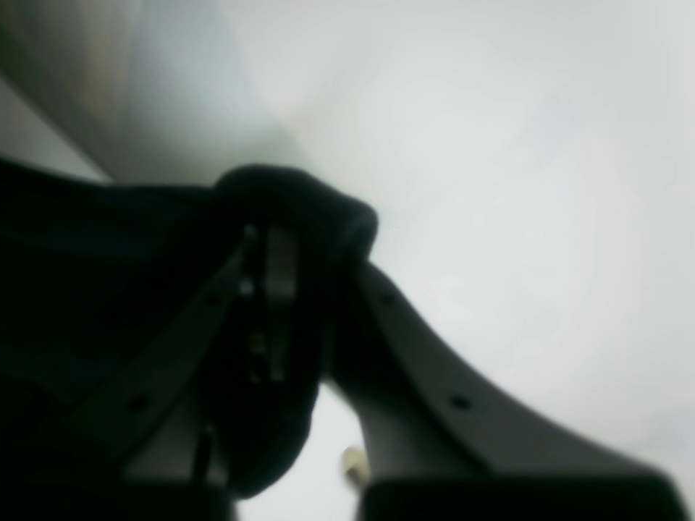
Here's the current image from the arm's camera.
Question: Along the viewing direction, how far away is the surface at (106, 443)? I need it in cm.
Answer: 4.7 centimetres.

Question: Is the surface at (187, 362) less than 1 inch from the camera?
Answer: No.

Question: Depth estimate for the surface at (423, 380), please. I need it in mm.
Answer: Roughly 64 millimetres.

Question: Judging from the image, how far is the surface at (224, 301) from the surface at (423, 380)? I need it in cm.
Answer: It's about 4.5 centimetres.

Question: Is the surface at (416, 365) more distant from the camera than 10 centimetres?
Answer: No.

